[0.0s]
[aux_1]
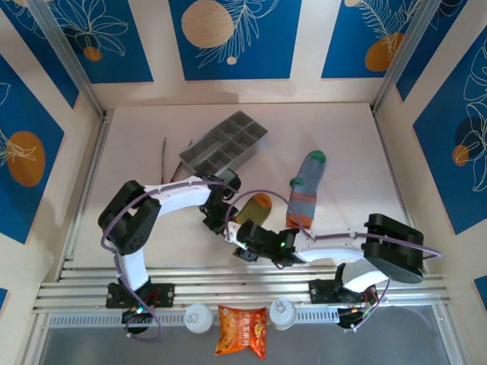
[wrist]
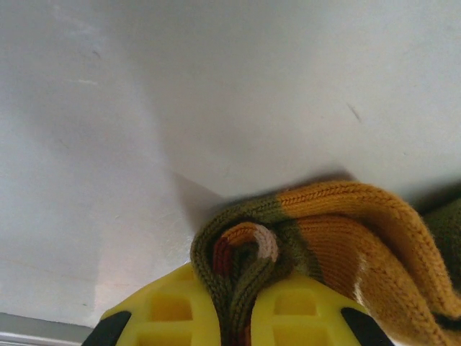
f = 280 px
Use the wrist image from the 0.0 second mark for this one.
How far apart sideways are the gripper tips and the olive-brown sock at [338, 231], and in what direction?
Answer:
Probably 1.1 inches right.
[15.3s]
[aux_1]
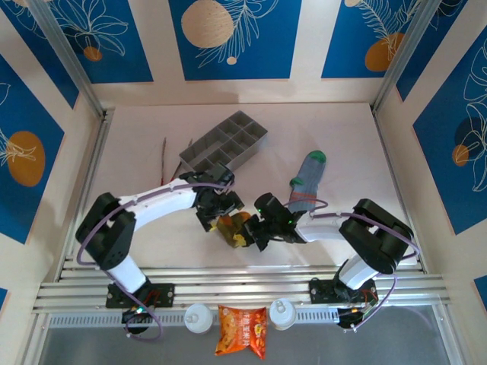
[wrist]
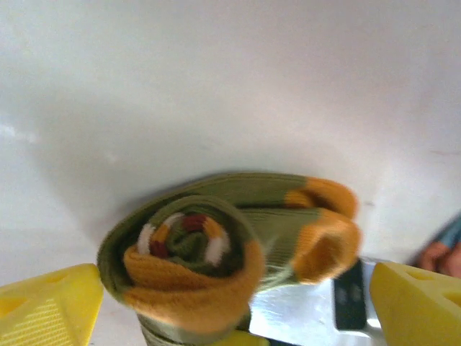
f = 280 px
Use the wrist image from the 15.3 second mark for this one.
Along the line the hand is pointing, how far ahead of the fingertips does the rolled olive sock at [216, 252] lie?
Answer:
Looks like 0.7 inches.
